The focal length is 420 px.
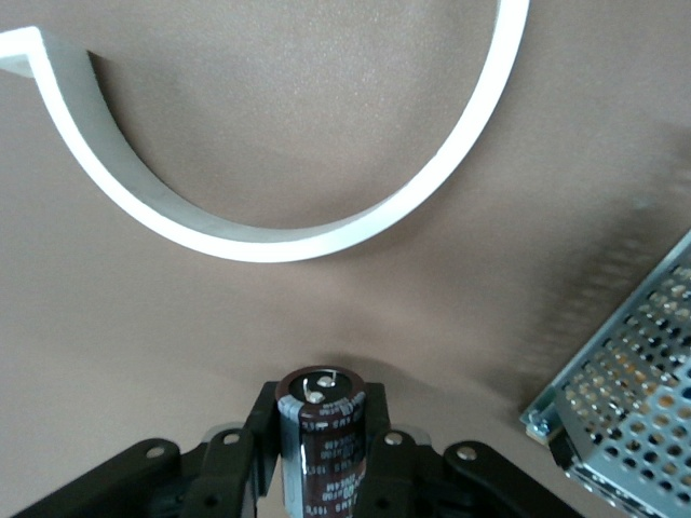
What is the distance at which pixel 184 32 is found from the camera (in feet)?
0.493

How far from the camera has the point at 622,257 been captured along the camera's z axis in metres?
0.143

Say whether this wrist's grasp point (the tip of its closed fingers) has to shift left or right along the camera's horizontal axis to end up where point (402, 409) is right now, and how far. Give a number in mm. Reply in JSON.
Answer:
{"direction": "right", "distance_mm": 32}

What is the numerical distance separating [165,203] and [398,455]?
120 millimetres

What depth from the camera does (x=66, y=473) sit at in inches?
8.64

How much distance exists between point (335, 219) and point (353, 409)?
0.068 metres

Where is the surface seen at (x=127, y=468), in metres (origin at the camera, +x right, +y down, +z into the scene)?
(-0.055, 0.052, 0.104)

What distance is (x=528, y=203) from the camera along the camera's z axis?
144mm

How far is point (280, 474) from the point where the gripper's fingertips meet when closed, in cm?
5.3

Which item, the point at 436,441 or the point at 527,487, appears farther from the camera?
the point at 436,441

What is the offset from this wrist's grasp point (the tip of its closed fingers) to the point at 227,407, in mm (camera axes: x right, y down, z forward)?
(-45, 3, 25)

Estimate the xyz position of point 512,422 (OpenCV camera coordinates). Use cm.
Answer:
(6.5, 6.3, 16.6)

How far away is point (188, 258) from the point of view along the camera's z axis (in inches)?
6.83

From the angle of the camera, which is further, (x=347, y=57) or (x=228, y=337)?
(x=228, y=337)

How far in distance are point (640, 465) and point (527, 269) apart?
0.067 meters

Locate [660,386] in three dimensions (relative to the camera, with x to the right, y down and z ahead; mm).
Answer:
(87, 35, 116)

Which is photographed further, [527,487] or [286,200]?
[286,200]

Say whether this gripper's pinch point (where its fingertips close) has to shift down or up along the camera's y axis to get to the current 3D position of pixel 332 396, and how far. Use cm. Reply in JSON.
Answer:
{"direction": "up", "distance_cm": 1.8}

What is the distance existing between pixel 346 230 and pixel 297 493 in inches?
3.48

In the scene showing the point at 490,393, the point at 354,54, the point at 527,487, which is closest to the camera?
the point at 527,487

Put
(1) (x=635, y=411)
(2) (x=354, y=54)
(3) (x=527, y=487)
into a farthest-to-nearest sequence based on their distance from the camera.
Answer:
(2) (x=354, y=54) > (1) (x=635, y=411) > (3) (x=527, y=487)

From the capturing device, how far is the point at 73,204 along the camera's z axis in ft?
0.580

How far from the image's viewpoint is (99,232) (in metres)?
0.178

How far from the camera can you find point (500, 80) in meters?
0.119

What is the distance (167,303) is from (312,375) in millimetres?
76

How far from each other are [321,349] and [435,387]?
0.160ft

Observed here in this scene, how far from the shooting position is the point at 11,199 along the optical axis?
0.182m
